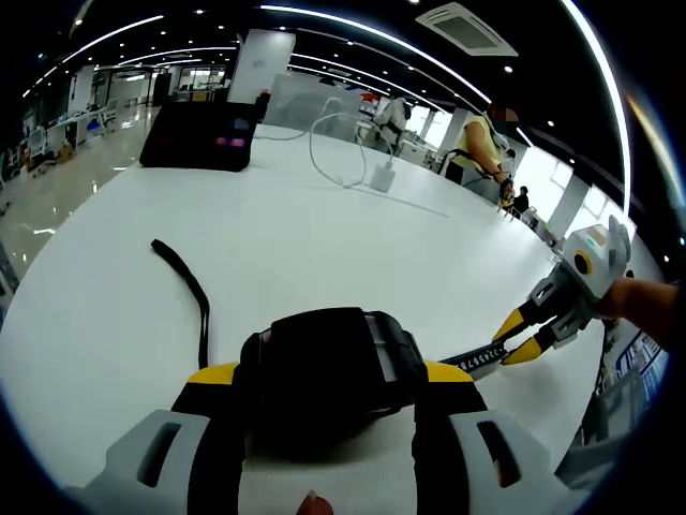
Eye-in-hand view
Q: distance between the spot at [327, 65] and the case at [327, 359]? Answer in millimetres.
7141
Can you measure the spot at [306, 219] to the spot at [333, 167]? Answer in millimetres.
297
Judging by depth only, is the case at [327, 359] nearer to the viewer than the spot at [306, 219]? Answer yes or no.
Yes
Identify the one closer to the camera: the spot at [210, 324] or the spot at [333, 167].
spot at [210, 324]
